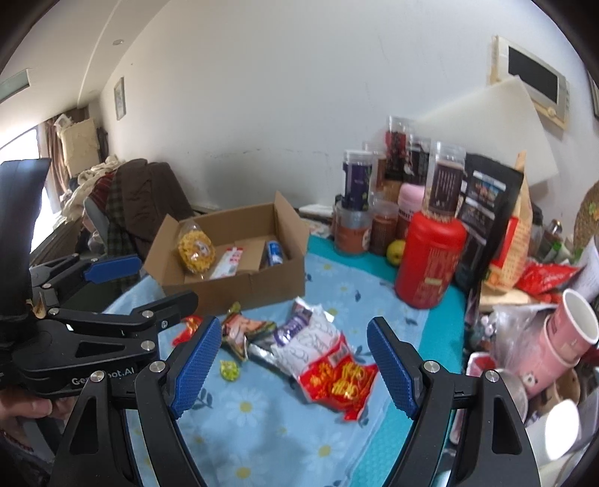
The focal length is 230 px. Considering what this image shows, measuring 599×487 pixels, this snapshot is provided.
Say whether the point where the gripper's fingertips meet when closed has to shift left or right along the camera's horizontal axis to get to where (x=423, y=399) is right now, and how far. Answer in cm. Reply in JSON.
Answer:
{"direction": "right", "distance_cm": 4.2}

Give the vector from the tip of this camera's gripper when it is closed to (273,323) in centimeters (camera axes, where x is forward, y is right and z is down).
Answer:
(17.9, -3.1, 5.7)

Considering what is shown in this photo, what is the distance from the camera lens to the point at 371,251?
0.51 meters

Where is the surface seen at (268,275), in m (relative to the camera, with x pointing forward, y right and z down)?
(0.346, -0.041, 0.030)

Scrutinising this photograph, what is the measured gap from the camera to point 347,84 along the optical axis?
1.566ft

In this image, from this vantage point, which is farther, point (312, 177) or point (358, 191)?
point (312, 177)

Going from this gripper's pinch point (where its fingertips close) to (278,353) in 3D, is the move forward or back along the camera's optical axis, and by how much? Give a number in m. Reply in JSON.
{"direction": "forward", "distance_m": 0.121}

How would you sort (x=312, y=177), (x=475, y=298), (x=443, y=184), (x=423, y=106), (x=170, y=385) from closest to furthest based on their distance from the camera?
1. (x=170, y=385)
2. (x=443, y=184)
3. (x=475, y=298)
4. (x=423, y=106)
5. (x=312, y=177)

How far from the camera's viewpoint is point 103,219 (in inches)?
26.02

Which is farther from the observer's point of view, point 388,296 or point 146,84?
point 146,84

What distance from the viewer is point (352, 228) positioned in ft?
1.50

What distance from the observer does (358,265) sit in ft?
1.57

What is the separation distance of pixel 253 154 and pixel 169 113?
0.68m

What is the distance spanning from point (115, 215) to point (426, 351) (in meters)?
1.01

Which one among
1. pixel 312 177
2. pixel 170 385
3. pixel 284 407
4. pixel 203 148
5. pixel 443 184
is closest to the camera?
pixel 170 385

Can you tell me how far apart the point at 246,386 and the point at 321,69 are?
0.74 metres

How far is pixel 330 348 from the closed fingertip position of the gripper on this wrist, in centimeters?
15.3

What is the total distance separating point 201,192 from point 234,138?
0.41 metres

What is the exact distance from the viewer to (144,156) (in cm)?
132.8

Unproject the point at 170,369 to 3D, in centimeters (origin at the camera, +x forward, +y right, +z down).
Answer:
(6.8, -4.6, 4.2)

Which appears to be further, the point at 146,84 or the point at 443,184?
the point at 146,84

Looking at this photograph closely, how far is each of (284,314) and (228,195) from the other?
76.2 centimetres

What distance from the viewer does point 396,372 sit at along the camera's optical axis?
75 mm

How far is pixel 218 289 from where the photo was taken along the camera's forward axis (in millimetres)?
333

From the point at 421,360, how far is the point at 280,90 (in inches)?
30.18

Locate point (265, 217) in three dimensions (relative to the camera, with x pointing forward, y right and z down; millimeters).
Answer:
(550, -71, -92)

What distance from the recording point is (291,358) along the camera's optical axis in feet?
0.80
